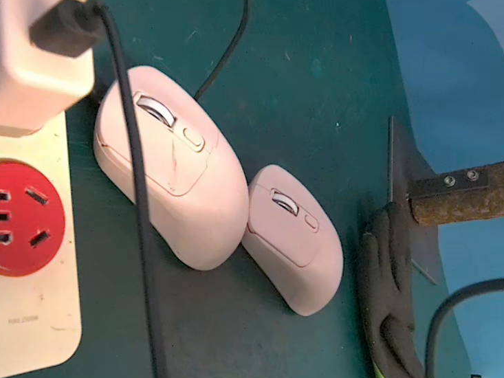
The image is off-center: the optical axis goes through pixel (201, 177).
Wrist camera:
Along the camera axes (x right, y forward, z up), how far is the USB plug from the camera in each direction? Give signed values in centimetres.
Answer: (-3.2, 11.1, 4.2)
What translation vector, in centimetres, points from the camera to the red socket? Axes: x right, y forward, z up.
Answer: (-6.0, 14.8, -0.1)
